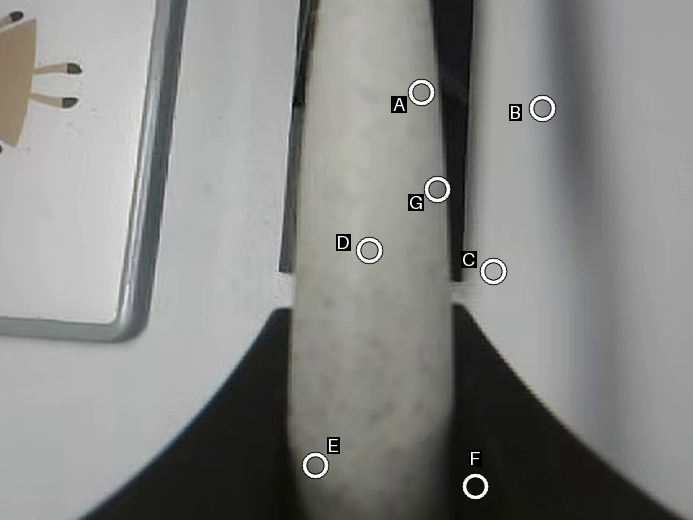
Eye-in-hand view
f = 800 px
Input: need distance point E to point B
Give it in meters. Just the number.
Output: 0.281
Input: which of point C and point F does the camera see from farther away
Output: point C
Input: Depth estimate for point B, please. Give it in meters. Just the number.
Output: 0.338
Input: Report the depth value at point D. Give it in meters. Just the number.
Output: 0.086
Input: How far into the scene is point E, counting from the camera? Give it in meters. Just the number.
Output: 0.085
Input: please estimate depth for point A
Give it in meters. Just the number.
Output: 0.092
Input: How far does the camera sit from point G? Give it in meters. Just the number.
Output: 0.092
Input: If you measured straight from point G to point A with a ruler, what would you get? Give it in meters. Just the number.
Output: 0.012
